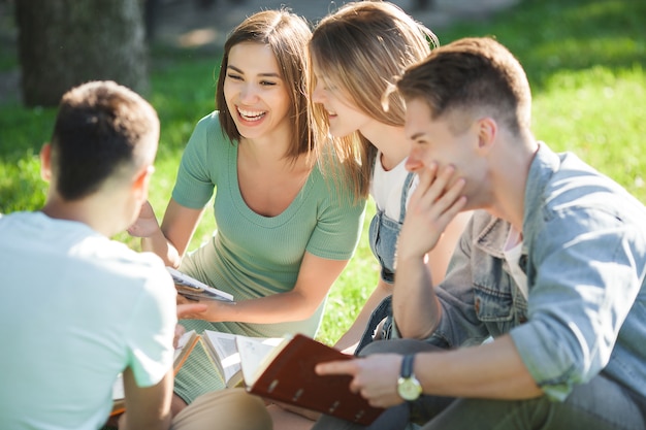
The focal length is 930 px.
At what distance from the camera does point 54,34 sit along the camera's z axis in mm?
8453

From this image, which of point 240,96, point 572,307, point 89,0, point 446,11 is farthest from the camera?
point 446,11

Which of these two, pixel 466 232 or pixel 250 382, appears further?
pixel 466 232

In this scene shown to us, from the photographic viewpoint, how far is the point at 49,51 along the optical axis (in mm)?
8562

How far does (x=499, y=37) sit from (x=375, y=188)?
845cm

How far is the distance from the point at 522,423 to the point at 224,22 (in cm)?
1388

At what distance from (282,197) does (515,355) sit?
5.47ft

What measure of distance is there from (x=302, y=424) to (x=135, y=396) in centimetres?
90

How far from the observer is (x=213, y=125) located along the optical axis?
391 centimetres

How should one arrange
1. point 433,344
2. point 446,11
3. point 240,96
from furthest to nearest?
1. point 446,11
2. point 240,96
3. point 433,344

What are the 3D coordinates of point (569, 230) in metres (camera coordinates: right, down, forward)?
(0.64, 0.04, 2.42)

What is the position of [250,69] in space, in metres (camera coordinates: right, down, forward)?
(-0.28, -0.57, 3.64)

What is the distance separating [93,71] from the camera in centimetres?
848

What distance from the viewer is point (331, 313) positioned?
4.51m

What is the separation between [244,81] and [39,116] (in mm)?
5141

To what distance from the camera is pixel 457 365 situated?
2377 millimetres

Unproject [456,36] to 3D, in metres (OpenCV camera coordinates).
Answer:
(1.67, -2.23, 11.62)

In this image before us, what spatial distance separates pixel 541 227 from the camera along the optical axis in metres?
2.49

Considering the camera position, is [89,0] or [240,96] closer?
[240,96]

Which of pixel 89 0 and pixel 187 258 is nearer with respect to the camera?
pixel 187 258

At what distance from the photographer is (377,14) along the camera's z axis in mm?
3350

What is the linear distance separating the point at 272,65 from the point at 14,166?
349 cm

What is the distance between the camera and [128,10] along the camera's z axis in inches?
331
